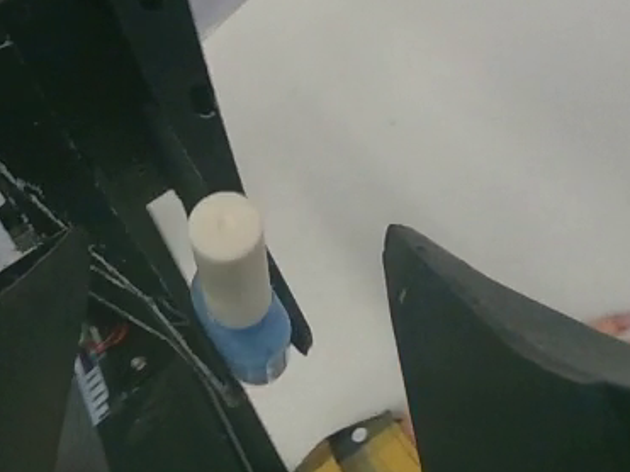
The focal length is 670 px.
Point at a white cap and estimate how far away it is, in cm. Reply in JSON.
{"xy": [225, 223], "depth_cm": 13.6}
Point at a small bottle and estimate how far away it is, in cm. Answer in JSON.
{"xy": [243, 316], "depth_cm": 16.2}
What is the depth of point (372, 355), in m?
0.574
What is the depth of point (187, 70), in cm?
18.5
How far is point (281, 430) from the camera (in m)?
0.589
